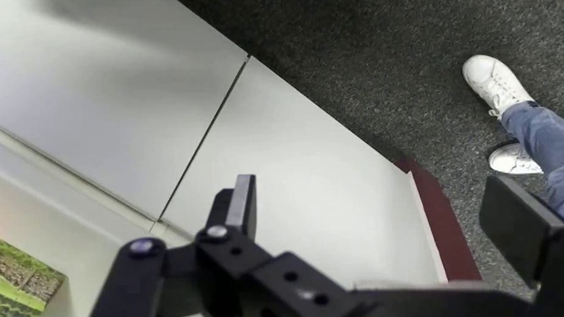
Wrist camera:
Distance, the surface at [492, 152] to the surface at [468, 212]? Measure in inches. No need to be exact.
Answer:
10 in
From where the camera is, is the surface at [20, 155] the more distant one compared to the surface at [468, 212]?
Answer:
nope
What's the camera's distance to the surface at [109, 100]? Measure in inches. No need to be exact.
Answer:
26 in
